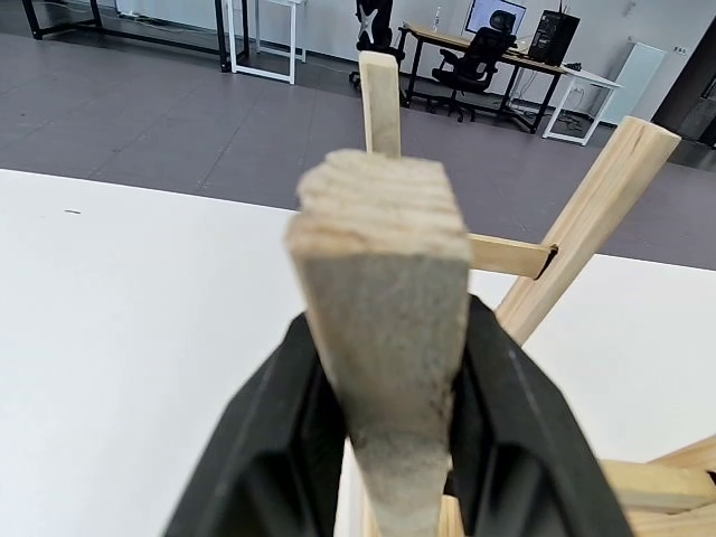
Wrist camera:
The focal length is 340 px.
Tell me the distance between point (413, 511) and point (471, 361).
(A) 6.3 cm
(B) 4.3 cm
A
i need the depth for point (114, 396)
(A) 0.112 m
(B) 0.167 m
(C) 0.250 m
C
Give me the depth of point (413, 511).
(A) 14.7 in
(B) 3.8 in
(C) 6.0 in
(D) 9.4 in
B
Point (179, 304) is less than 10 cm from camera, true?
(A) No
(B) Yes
A
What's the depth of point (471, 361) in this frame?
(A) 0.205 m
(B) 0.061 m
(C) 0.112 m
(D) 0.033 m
B
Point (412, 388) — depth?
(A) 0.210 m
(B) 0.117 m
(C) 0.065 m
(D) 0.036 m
C
